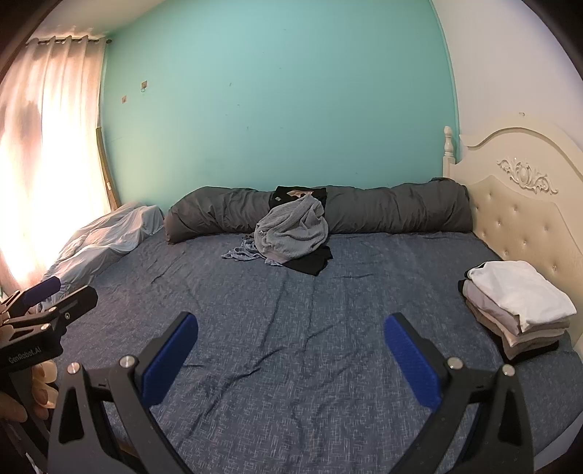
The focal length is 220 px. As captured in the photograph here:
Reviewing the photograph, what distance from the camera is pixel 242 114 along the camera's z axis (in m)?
1.214

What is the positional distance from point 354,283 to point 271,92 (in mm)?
1196

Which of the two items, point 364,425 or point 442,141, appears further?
point 442,141

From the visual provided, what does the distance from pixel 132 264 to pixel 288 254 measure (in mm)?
822

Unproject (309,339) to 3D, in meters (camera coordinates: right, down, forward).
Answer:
(0.050, 0.232, 0.552)

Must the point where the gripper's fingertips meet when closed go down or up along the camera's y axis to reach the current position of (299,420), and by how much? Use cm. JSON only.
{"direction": "down", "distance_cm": 30.0}

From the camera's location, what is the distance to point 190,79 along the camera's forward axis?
1.117 m

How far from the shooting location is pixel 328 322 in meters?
0.597

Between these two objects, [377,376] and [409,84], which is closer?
[377,376]

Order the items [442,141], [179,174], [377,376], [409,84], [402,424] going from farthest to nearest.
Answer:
[179,174], [442,141], [409,84], [377,376], [402,424]

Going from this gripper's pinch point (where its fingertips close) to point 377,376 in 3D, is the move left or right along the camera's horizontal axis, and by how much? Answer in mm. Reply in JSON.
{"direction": "right", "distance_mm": 193}

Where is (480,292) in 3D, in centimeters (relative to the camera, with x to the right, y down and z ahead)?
(52.9, 12.0, 45.2)

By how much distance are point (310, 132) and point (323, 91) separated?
0.284 m

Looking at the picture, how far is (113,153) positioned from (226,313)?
193.2 centimetres

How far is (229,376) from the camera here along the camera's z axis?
452 millimetres

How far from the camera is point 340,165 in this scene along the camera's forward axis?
50.14 inches

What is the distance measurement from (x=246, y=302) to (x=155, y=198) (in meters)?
1.413

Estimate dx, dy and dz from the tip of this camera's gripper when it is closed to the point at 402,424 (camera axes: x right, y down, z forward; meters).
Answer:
(0.214, 0.298, 0.163)

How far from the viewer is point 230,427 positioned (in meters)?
0.335

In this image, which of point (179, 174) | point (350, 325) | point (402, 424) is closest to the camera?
point (402, 424)

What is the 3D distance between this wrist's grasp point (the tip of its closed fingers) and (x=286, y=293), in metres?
0.611

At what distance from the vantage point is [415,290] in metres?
0.655

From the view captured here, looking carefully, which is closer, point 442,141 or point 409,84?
point 409,84

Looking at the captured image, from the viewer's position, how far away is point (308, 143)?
124.9 centimetres

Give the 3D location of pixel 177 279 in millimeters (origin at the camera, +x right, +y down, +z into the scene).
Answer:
(-463, 122, 832)

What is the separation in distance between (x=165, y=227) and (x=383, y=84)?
5.052ft

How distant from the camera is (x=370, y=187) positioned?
129.8 cm
